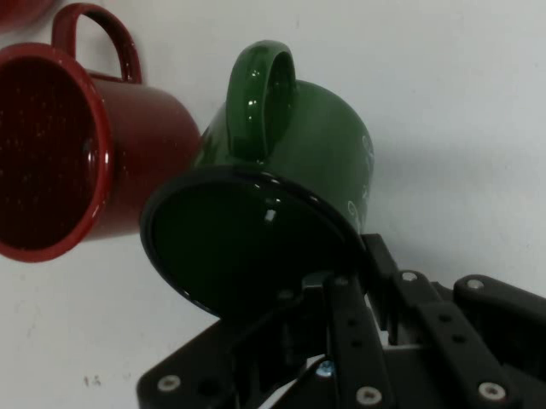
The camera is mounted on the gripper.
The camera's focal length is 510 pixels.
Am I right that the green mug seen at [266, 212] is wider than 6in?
No.
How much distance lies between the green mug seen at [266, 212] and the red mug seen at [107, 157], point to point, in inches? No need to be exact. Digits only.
3
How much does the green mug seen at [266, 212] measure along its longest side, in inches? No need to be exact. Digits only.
4
